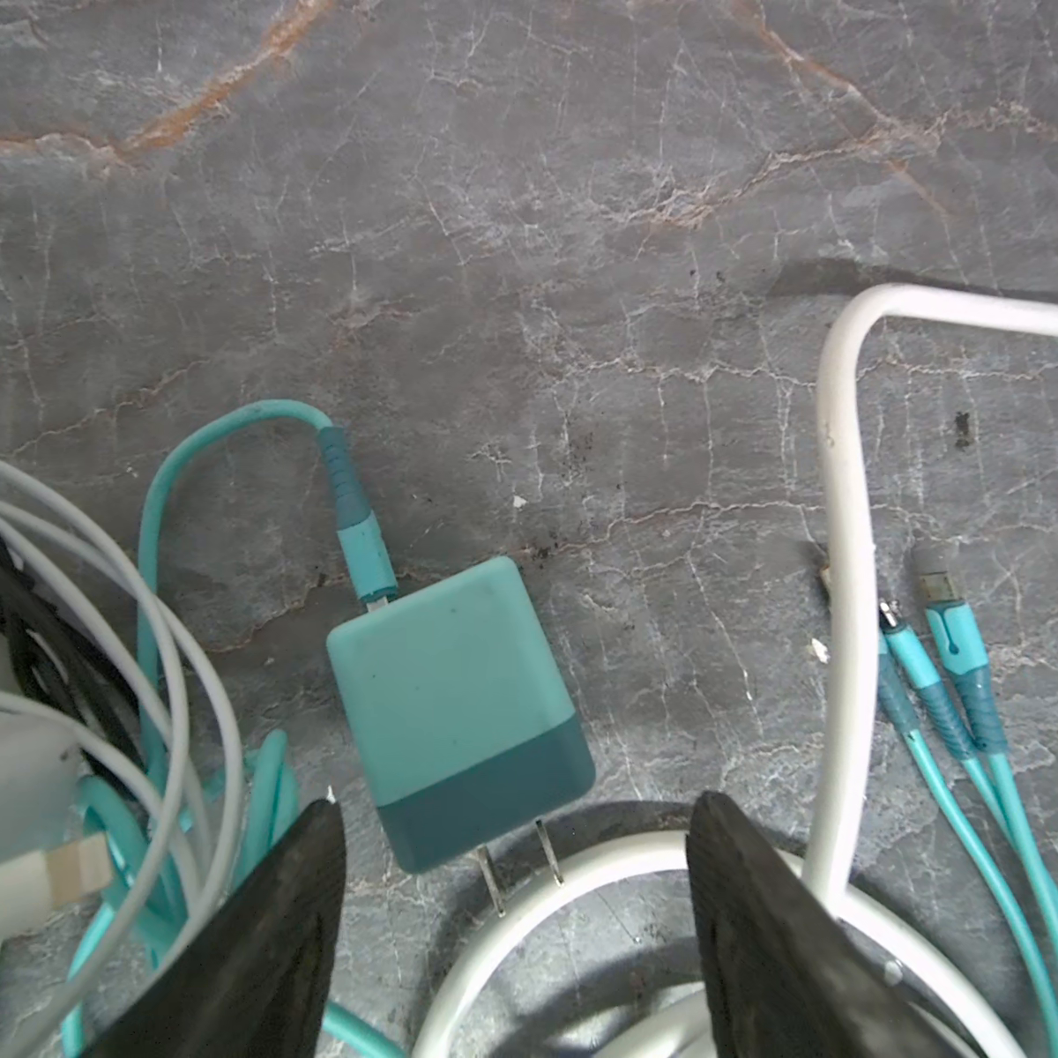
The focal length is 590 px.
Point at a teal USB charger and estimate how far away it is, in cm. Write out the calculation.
Position in the image: (457, 703)
Opposite edges: (360, 755), (559, 673)
Size in pixels = sqrt((559 - 360)**2 + (755 - 673)**2) = 215 px
Actual size ~ 3.9 cm
Depth = focal length * actual size / size in pixels = 590 * 3.9 / 215 = 10.7 cm
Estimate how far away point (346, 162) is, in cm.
15.1
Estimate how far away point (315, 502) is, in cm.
14.1
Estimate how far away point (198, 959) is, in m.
0.065
